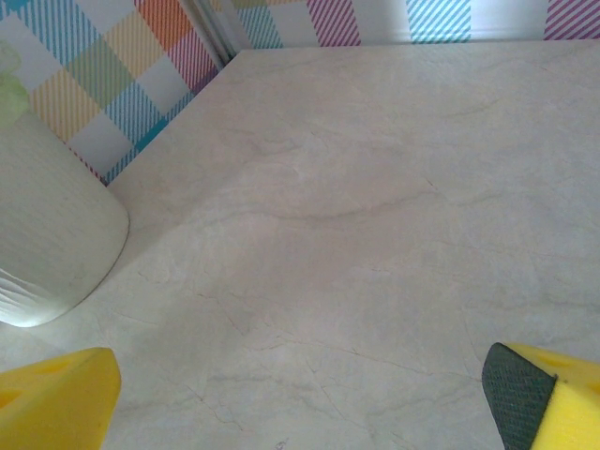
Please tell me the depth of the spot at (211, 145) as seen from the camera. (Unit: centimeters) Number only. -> 58.9
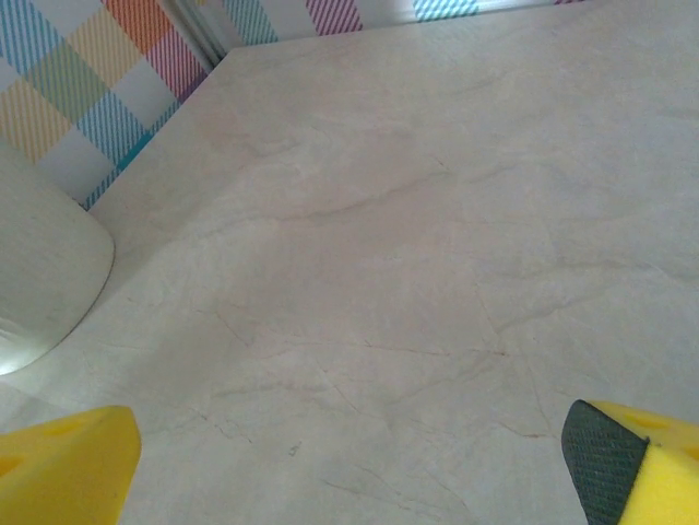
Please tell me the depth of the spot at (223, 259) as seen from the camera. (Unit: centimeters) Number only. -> 45.3
